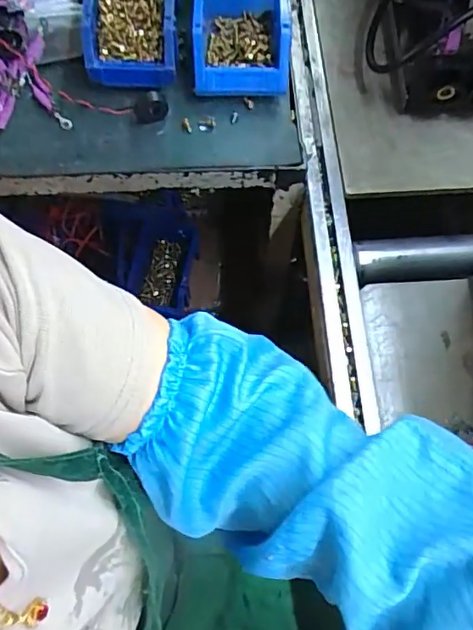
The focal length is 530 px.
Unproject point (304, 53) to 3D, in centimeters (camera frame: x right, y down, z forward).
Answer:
(9.2, -35.3, 69.6)

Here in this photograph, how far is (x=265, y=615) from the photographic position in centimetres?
58.1

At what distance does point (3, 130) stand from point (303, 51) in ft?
1.298

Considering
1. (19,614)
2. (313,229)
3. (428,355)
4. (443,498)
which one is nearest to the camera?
(19,614)

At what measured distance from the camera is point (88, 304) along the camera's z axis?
259 mm

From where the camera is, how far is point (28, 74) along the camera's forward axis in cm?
61.7

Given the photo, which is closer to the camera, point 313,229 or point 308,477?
point 308,477

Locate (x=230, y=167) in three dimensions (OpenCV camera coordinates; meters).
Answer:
(-0.007, -0.167, 0.589)

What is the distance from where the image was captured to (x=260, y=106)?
2.024 feet

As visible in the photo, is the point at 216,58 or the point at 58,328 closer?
the point at 58,328

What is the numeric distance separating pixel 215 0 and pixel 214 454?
596 millimetres

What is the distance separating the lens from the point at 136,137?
2.008 ft

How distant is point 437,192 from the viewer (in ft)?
2.006

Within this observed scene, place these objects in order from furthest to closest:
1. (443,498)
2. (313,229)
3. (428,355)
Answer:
1. (313,229)
2. (428,355)
3. (443,498)

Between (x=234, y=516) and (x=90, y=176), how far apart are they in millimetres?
416

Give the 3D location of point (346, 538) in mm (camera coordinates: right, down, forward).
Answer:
(51, 104, 248)

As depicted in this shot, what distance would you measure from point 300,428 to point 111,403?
0.098 metres

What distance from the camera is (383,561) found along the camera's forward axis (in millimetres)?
250

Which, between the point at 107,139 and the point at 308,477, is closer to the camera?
the point at 308,477

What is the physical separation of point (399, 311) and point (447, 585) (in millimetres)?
348

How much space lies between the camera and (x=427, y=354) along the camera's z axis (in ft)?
1.759

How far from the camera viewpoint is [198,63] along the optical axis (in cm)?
59.3
